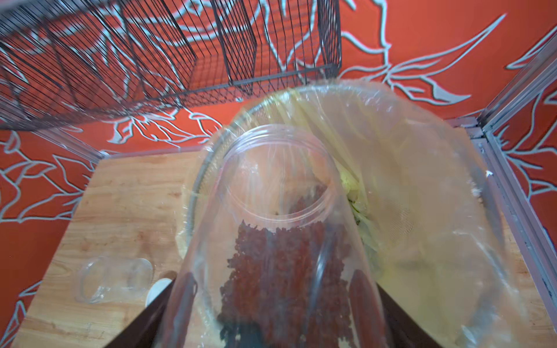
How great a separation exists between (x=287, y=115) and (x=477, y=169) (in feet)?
0.59

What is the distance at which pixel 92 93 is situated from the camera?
1.555 ft

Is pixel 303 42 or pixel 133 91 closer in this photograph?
pixel 303 42

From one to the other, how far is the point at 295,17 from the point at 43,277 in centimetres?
89.3

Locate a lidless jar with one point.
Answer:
[277,186]

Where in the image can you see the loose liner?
[407,180]

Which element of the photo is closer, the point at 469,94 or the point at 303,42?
the point at 303,42

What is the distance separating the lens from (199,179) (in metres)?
0.21

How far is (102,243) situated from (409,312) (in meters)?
0.72

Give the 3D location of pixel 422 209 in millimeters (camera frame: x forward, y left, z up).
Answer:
(146, -113, -28)

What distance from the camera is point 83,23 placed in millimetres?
333

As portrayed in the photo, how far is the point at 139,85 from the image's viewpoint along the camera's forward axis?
0.45 metres

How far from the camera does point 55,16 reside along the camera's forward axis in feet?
1.03

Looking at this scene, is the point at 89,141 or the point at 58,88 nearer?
the point at 58,88

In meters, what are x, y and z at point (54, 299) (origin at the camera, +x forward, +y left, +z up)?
(0.515, 0.578, -0.321)

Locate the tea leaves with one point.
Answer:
(280, 264)

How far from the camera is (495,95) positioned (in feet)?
1.39

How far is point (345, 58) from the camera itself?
36.8 centimetres

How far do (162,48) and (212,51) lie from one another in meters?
0.09

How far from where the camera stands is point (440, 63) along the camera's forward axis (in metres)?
0.37
